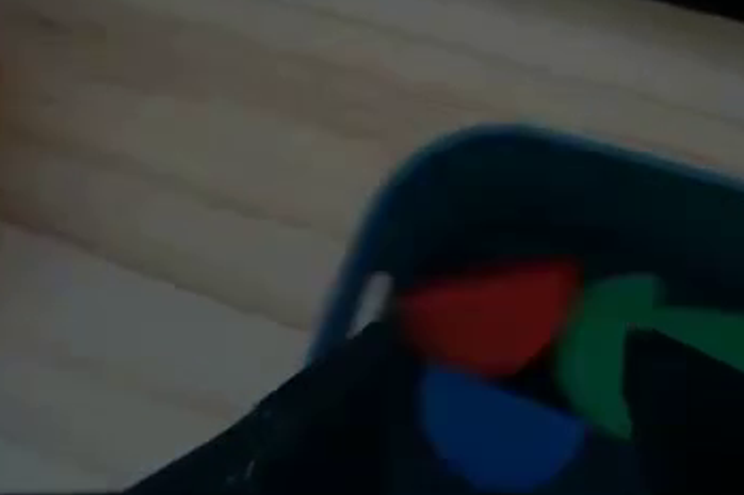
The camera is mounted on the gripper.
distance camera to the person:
not in this picture
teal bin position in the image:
(x=470, y=154)
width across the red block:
26 mm
